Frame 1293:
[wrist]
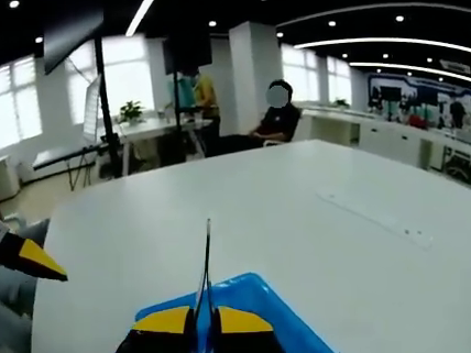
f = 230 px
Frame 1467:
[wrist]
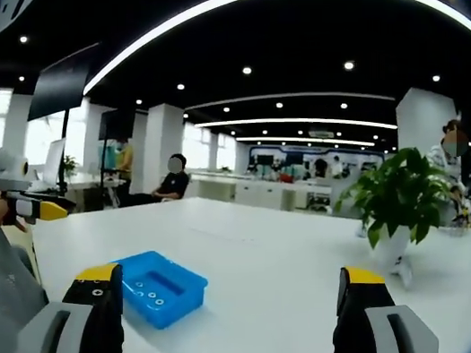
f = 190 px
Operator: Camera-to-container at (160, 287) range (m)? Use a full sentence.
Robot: The range from the camera to the container at (160, 287) is 0.31 m.
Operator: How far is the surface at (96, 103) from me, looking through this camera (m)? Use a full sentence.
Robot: From the viewpoint of this photo, the surface at (96, 103) is 3.42 m away.
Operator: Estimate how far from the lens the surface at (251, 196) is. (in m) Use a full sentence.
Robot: The z-distance from the camera to the surface at (251, 196) is 2.94 m.
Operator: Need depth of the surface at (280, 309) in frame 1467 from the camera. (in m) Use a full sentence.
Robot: As far as I can tell, the surface at (280, 309) in frame 1467 is 0.28 m from the camera.
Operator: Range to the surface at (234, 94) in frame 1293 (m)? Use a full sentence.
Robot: From where the picture was taken, the surface at (234, 94) in frame 1293 is about 4.69 m away.
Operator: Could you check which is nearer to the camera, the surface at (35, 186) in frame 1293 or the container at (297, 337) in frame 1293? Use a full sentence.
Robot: Weighing the surface at (35, 186) in frame 1293 against the container at (297, 337) in frame 1293 for camera distance, the nearer is the container at (297, 337) in frame 1293.
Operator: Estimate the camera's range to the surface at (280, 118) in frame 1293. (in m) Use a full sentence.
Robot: Relative to the camera, the surface at (280, 118) in frame 1293 sits at a depth of 2.10 m.
